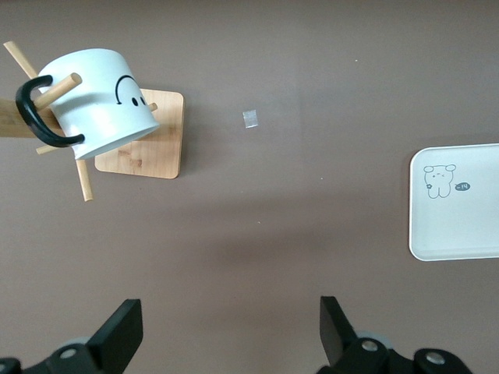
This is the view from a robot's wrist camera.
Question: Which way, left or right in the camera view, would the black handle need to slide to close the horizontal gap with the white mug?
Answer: Right.

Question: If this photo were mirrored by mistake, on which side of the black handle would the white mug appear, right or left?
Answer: Left.

